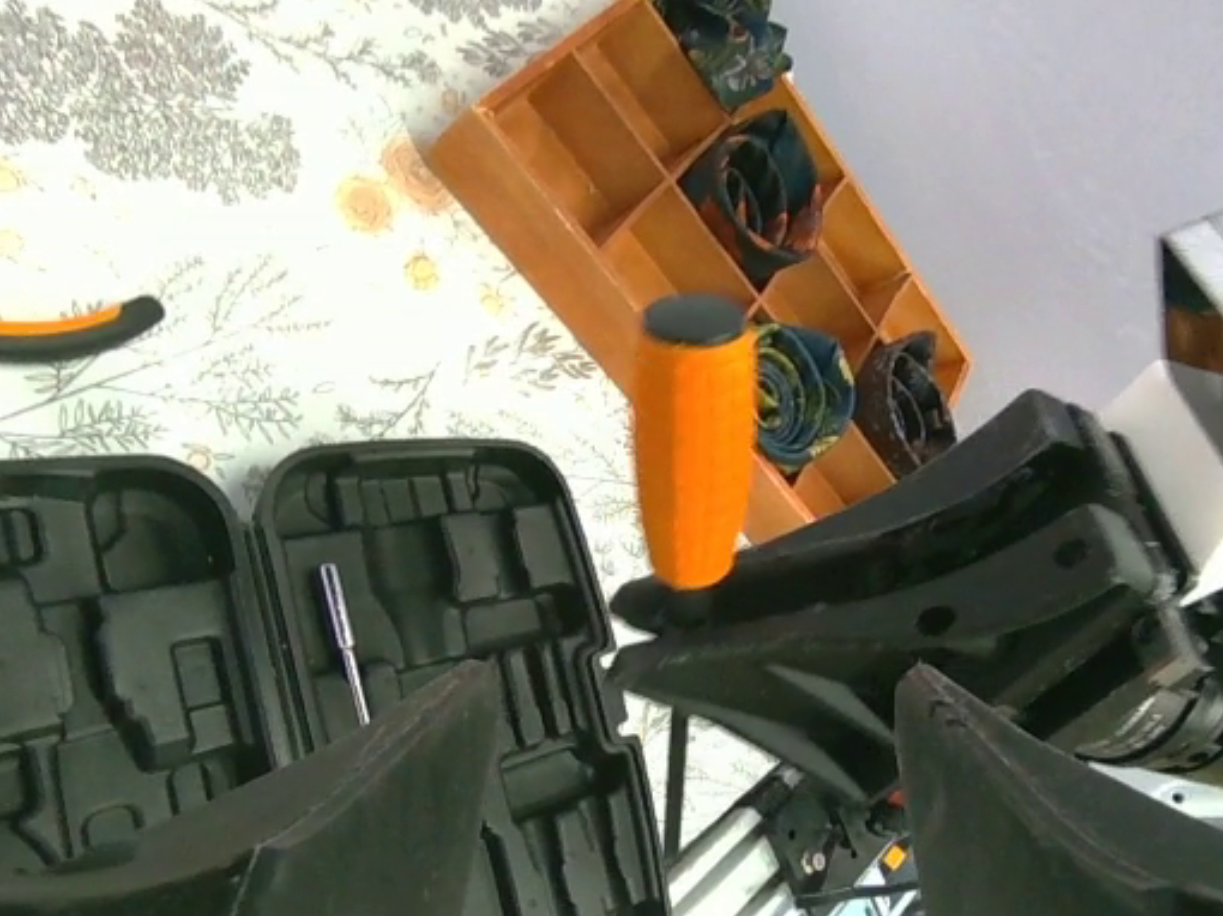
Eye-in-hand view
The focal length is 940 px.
Could you check which is nearer to the camera, the orange handle at (696, 372) or the case at (142, 660)?
[1] the orange handle
[2] the case
[1]
What gripper opening do I need for the orange handle at (696, 372)?
2.5 centimeters
How long is the orange handle at (696, 372) in actual size?
[1] 6.5 centimeters
[2] 12.7 centimeters
[3] 1.7 centimeters
[4] 3.4 centimeters
[1]
